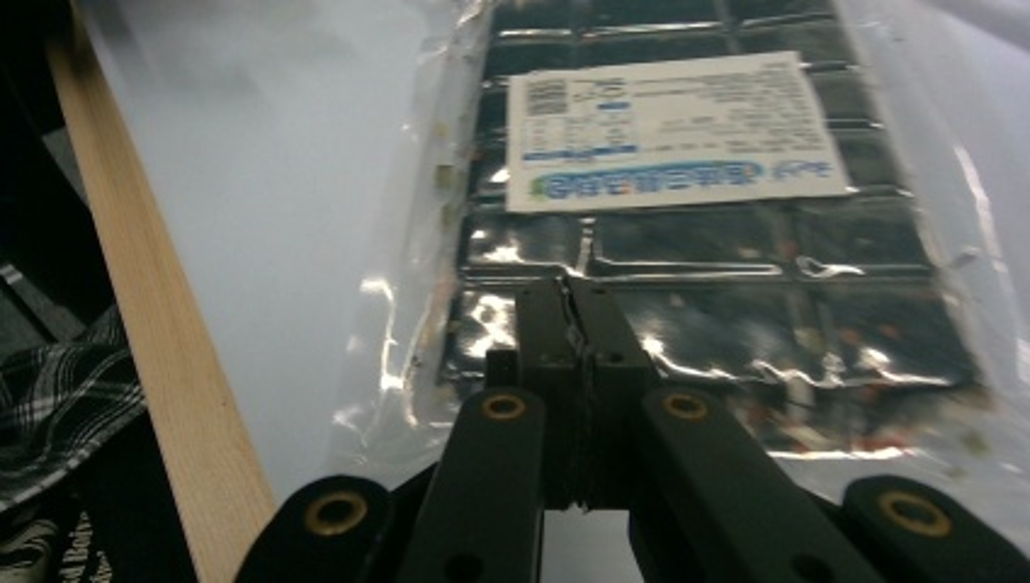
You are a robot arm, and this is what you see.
The distance from the camera to the white label comes out to 156 mm.
In real life, the white label is about 94 mm long.
Measured point to point, the plaid sleeve at (49, 402) and the white label at (666, 146) are 306 mm apart.
The plaid sleeve has a depth from the camera of 256 mm.
